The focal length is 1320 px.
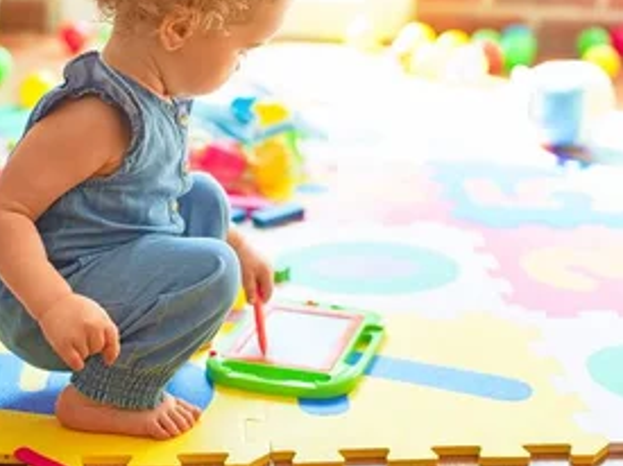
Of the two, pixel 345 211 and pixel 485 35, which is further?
pixel 485 35

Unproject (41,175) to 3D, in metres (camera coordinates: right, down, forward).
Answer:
(-0.22, -0.05, 1.08)

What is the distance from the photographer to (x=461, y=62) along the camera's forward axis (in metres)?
2.46

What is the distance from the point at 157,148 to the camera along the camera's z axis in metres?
1.15

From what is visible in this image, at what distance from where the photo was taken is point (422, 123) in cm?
223

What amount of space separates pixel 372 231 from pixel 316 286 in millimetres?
212

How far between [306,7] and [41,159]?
5.93 feet

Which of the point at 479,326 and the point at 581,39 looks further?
the point at 581,39

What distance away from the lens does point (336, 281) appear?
1.53m

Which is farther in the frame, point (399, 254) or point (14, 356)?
point (399, 254)

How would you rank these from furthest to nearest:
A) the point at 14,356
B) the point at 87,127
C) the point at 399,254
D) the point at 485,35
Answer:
the point at 485,35 → the point at 399,254 → the point at 14,356 → the point at 87,127

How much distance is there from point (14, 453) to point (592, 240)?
85 cm

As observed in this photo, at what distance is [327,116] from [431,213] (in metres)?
0.53

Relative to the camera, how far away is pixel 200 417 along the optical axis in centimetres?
121

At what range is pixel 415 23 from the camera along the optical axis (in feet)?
8.89

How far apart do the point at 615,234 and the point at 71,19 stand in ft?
5.03

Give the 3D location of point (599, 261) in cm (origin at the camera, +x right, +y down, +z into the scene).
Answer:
(36, 4, 162)

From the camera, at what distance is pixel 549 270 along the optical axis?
158 cm

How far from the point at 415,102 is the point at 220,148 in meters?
0.63

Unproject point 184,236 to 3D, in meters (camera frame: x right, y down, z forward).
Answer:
(-0.12, 0.00, 1.24)

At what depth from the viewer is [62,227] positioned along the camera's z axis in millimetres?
1148

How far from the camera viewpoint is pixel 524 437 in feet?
3.86

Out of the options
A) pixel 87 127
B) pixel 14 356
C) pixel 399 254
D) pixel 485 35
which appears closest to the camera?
pixel 87 127
